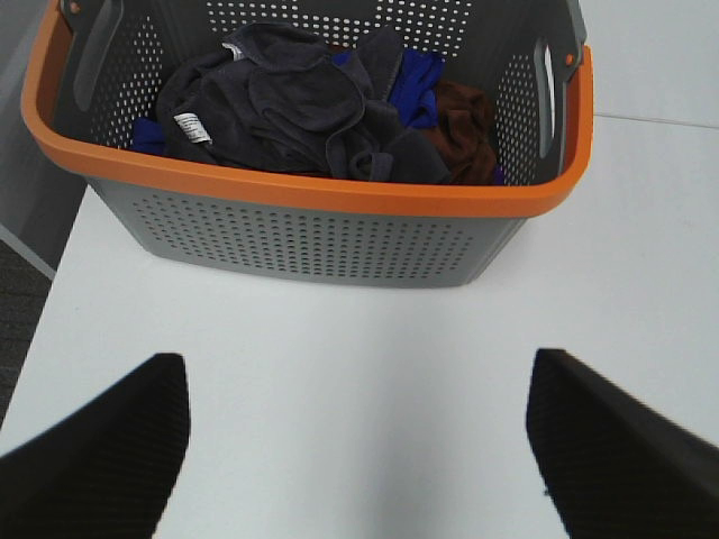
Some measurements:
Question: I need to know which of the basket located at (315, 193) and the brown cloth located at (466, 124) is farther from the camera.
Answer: The brown cloth.

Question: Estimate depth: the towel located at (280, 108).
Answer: ~48 cm.

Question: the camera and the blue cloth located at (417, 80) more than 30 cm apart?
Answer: Yes.

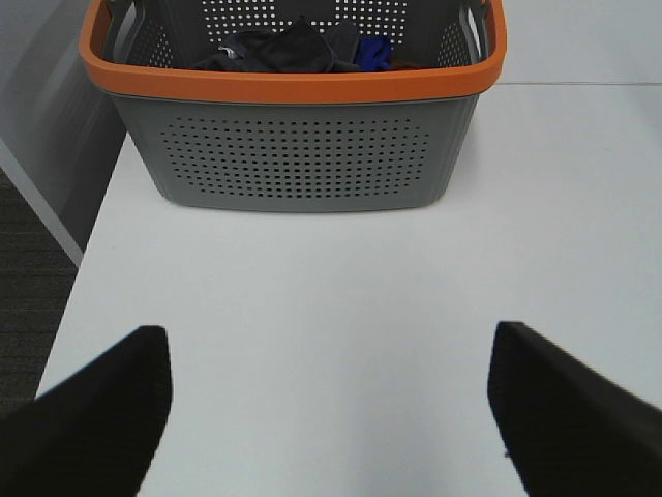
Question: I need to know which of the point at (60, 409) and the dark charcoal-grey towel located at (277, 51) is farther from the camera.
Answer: The dark charcoal-grey towel located at (277, 51).

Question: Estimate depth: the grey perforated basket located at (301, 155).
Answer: ~48 cm.

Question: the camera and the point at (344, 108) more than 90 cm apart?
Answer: No.

